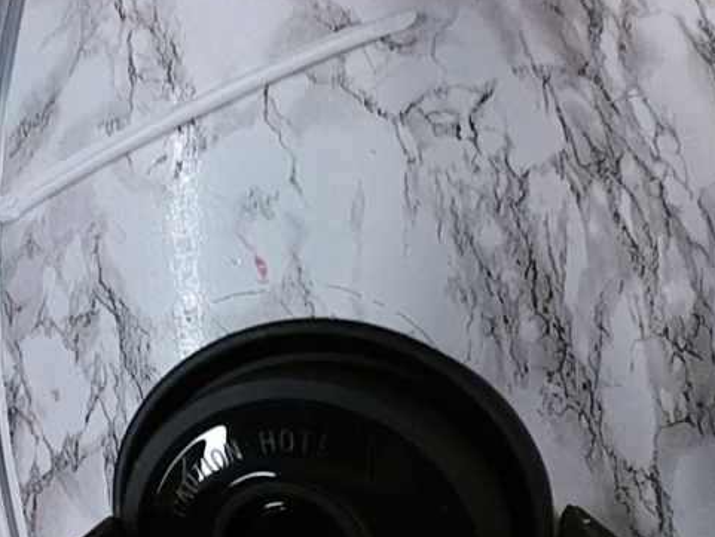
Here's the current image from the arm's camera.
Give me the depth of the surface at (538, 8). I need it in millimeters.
It's roughly 214 mm from the lens.
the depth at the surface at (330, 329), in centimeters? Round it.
Looks like 9 cm.
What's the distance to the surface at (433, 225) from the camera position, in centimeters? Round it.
The camera is 21 cm from the surface at (433, 225).
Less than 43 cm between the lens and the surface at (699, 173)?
yes
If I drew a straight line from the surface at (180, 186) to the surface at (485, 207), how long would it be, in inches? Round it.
It comes to 5 in.
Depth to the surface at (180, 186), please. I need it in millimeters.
216 mm from the camera.
